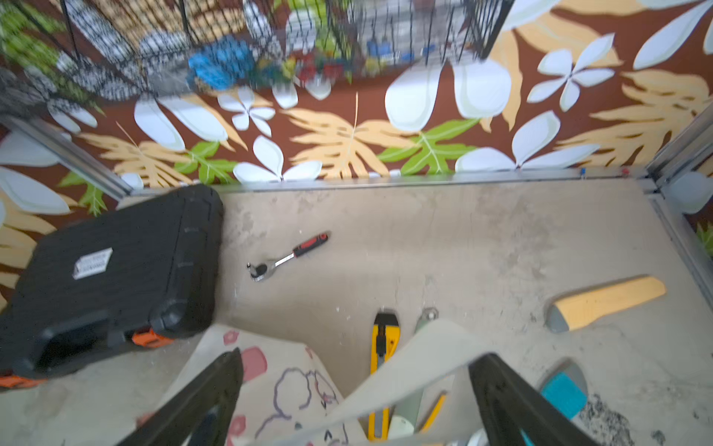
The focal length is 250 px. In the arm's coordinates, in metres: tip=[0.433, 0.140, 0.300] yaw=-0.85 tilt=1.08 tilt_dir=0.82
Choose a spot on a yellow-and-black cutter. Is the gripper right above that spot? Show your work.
Yellow-and-black cutter: at (387, 332)
Going straight down, the gripper lands at: (396, 395)
Error right in the picture ≈ -0.006 m
Error up in the picture ≈ 0.070 m
Picture right, in the arm's axes = (cos(yaw), sin(yaw)) = (cos(-0.85), sin(-0.85)) = (0.660, -0.751)
Picture up, in the arm's axes = (-sin(yaw), cos(yaw)) = (0.751, 0.660)
Move = error right × picture right + error up × picture up = -0.006 × (0.660, -0.751) + 0.070 × (0.751, 0.660) = (0.049, 0.051) m
New position = tip + move = (0.433, 0.140) + (0.049, 0.051) = (0.482, 0.191) m
Distance to move = √(0.049² + 0.051²) = 0.071 m
Lined up (within 0.02 m)? 0.071 ≥ 0.02, so no
